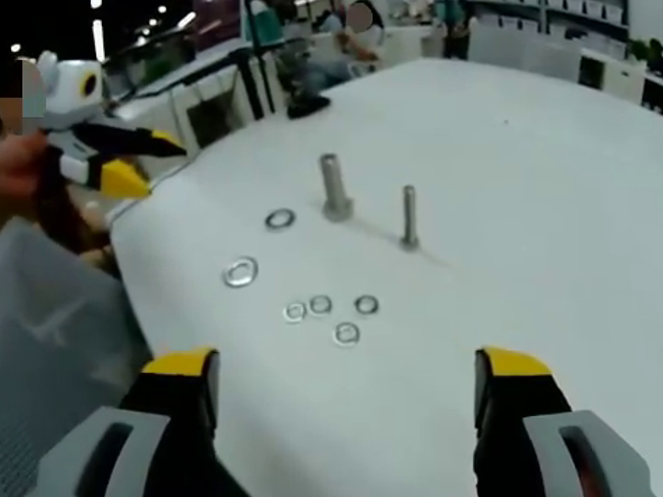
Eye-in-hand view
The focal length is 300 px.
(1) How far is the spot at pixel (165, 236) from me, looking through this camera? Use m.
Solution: 0.348 m, roughly.
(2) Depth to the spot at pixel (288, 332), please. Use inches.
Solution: That's 8.6 in.
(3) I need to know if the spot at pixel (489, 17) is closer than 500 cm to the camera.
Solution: yes
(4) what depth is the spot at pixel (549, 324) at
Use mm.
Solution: Roughly 173 mm from the viewpoint.
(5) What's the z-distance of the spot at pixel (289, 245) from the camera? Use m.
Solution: 0.293 m.
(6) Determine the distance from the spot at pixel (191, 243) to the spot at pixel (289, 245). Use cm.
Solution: The distance is about 12.9 cm.
